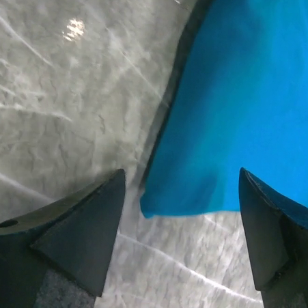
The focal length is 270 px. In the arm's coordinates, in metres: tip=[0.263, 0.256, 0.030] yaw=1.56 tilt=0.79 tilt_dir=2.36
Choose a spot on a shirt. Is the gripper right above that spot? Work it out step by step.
Shirt: at (273, 103)
Where the gripper would land: (170, 169)
Offset right in the picture ≈ 0.086 m
Offset up in the picture ≈ 0.029 m
Picture right, in the arm's axes = (cos(yaw), sin(yaw)) = (cos(1.56), sin(1.56)) = (0.011, 1.000)
Picture up, in the arm's axes = (-sin(yaw), cos(yaw)) = (-1.000, 0.011)
Move = offset right × picture right + offset up × picture up = 0.086 × (0.011, 1.000) + 0.029 × (-1.000, 0.011) = (-0.028, 0.086) m
Target = tip + move = (0.263, 0.256) + (-0.028, 0.086) = (0.235, 0.342) m
Distance to move = √((-0.028)² + 0.086²) = 0.090 m
Lined up (within 0.02 m)? 0.090 ≥ 0.02, so no
